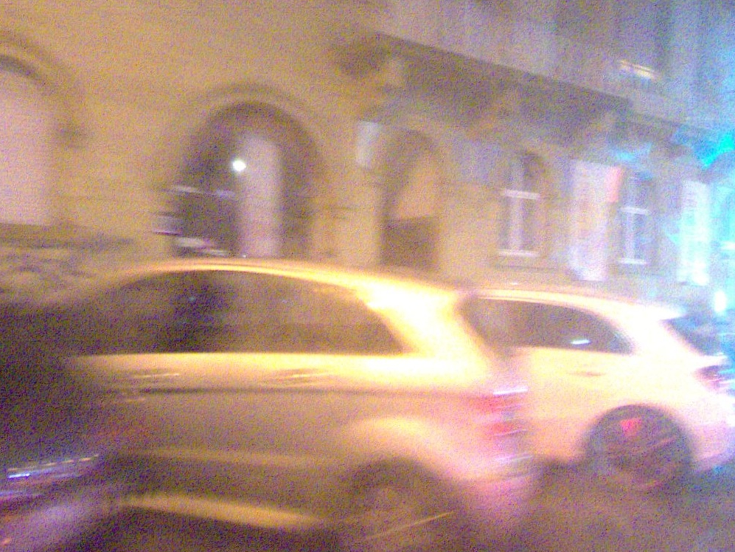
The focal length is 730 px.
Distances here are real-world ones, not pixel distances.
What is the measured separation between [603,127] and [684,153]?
12.3ft

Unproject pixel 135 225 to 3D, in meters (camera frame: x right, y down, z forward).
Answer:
(-2.91, -0.62, 8.89)

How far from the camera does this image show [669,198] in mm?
16723

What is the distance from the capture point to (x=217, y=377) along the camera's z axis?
380 cm

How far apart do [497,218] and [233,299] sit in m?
9.91

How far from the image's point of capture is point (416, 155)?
13.0 meters

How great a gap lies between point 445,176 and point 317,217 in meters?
2.38

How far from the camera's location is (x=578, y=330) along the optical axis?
5.82m

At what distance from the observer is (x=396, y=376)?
12.0 feet

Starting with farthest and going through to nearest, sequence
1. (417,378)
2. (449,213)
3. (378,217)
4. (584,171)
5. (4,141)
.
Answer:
(584,171) → (378,217) → (449,213) → (4,141) → (417,378)

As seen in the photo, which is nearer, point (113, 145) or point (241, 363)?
point (241, 363)

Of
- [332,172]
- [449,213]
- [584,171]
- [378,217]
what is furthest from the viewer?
[584,171]

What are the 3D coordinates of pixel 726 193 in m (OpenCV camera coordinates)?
(7.86, -1.73, 17.95)

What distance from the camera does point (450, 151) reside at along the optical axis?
12.5 m

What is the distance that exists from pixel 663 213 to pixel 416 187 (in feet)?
21.2

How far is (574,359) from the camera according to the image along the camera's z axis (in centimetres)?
576

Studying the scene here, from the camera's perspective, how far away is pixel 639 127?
15527 millimetres

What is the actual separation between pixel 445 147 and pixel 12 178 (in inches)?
275

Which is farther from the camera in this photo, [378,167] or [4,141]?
[378,167]

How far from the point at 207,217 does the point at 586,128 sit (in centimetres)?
745

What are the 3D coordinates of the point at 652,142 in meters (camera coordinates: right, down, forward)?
(5.73, -2.62, 16.33)

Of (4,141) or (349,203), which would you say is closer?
(4,141)

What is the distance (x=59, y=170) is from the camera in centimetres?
846
